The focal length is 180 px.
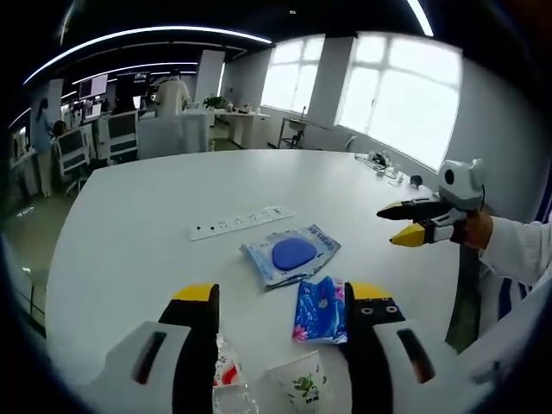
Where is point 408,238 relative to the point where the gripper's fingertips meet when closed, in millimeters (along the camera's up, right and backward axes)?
(8, 163, -65)

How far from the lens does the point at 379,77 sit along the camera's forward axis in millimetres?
1796

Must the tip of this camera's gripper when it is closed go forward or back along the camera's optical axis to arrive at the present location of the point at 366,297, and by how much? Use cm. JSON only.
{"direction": "back", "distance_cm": 4.5}

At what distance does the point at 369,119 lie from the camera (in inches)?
84.65

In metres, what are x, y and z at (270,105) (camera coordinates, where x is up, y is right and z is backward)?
(2.331, -0.284, -3.789)

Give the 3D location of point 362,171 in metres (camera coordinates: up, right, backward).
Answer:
(0.235, 0.548, -1.146)

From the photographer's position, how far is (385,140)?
2.050 meters

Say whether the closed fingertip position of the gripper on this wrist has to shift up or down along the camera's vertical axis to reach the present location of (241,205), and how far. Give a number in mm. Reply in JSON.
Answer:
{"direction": "up", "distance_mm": 50}

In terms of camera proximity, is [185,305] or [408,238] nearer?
[185,305]

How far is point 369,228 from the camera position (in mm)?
557

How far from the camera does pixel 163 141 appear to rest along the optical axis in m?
0.834

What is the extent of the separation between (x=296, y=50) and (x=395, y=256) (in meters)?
4.132

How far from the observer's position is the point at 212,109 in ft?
9.417

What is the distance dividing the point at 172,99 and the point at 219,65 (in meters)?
3.767

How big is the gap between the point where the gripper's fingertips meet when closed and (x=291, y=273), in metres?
0.238

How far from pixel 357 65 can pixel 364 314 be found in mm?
3115

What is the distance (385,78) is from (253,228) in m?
2.676

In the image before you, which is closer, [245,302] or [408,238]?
[408,238]

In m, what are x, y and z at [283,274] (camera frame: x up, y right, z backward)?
(-0.135, 0.002, -0.339)

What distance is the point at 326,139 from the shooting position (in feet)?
9.134

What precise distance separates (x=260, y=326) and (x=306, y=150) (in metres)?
1.193

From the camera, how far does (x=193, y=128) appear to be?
94.1 centimetres

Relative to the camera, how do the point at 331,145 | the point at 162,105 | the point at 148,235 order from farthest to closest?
the point at 331,145
the point at 162,105
the point at 148,235

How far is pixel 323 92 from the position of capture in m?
2.567

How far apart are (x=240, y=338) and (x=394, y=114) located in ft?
8.650

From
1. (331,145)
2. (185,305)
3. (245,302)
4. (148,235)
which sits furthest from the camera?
(331,145)

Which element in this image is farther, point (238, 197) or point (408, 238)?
point (238, 197)
